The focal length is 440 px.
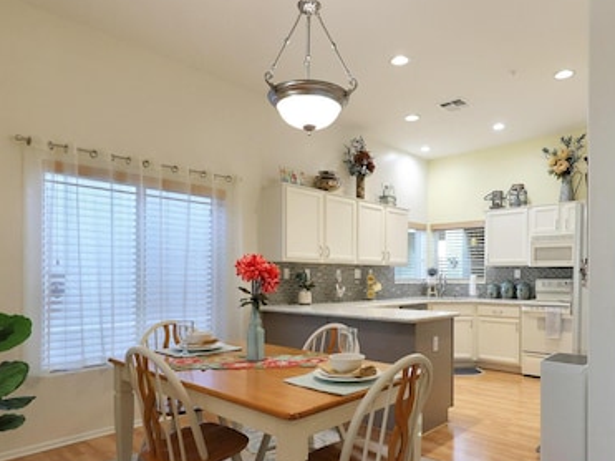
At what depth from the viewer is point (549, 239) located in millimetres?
5097

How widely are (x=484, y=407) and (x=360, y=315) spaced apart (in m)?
1.58

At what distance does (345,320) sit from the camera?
360 centimetres

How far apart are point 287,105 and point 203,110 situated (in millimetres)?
2162

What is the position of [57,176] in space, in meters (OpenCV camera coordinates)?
(-1.71, -0.35, 3.26)

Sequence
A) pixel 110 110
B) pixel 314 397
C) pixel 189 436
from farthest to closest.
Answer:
pixel 110 110 → pixel 189 436 → pixel 314 397

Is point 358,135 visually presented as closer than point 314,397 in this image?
No

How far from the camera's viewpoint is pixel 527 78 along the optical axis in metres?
3.97

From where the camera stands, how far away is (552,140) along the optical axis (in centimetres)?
546

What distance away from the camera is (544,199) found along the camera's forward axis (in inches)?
214

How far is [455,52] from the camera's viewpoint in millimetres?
3568

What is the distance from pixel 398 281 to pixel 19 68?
473cm

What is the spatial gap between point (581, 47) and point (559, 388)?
261 cm

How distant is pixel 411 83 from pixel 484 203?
2.60 m

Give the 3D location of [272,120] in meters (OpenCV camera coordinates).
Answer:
(-0.33, -1.10, 4.69)

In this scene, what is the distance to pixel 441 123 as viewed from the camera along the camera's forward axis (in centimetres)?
519

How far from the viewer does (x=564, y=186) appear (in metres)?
5.17

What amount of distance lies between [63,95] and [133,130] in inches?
19.4

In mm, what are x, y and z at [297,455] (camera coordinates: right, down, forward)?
(-30, 760, 1415)

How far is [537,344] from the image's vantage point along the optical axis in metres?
4.85

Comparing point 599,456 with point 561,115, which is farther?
point 561,115

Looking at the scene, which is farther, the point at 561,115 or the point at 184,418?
the point at 561,115

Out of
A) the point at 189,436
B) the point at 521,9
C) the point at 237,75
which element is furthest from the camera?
the point at 237,75
